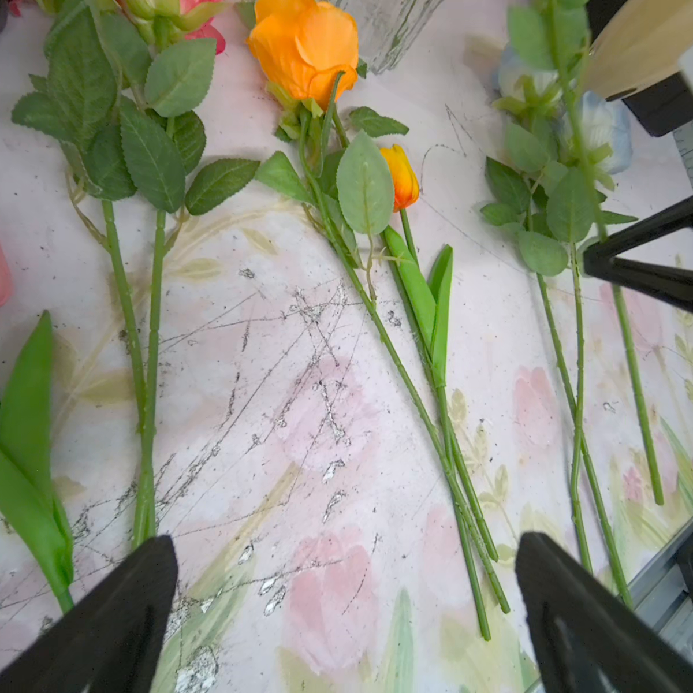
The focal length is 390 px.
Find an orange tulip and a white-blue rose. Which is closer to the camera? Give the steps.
Orange tulip: at (305, 34), depth ≈ 23.2 cm
White-blue rose: at (605, 116), depth ≈ 37.5 cm
Depths: 23.2 < 37.5
Answer: orange tulip
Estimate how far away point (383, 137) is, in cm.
32.2
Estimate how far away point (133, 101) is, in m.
0.230
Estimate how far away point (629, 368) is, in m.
0.406
